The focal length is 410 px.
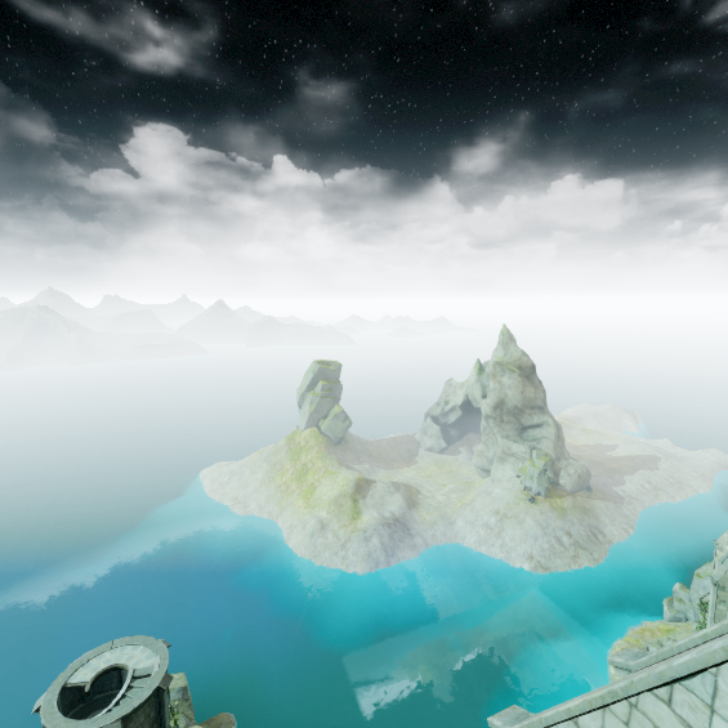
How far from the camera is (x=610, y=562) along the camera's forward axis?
61007 millimetres

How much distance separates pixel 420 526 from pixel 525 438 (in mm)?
26484

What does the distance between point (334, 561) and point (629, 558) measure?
148 feet

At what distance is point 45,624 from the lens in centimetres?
6190

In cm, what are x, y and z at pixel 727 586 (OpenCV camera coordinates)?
(2987, 1849, 3277)

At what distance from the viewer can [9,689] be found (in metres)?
53.4

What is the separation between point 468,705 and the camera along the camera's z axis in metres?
46.6

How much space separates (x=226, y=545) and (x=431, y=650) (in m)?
38.5

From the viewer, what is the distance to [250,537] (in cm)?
7410

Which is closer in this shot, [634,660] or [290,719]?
[634,660]

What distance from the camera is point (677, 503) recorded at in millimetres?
77490

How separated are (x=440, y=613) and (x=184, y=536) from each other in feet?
156

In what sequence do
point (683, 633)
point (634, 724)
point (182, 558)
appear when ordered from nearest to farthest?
point (634, 724), point (683, 633), point (182, 558)

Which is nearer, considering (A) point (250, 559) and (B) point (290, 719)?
(B) point (290, 719)

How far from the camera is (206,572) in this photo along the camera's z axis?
6934 cm

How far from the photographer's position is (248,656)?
54.0 meters

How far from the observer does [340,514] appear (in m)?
67.9

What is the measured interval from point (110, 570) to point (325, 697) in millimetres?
42522

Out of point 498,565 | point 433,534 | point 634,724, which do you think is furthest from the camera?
point 433,534

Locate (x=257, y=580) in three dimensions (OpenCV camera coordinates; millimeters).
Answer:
(-16266, 33733, 64815)

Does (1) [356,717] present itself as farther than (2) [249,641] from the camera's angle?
No

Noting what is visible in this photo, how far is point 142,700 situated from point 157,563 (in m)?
52.4

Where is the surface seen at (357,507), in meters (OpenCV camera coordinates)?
(-0.86, 24.15, 68.90)
